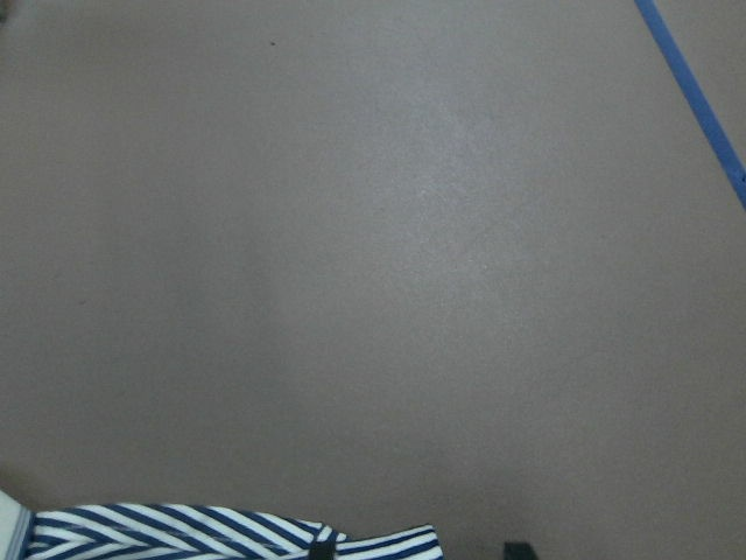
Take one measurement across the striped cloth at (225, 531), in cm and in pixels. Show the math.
Physical span ≈ 16.3 cm
Edges: (30, 531), (434, 531)
Span in the image = 434 - 30 = 404 px
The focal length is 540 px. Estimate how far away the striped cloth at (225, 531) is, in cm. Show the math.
Depth = focal length × physical span / span in the image = 540 × 16.3 / 404 = 21.8 cm
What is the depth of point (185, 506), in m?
0.221
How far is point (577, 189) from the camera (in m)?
0.271
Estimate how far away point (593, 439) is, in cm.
22.6
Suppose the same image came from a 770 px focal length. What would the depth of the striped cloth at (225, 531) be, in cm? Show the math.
Depth = focal length × physical span / span in the image = 770 × 16.3 / 404 = 31.1 cm
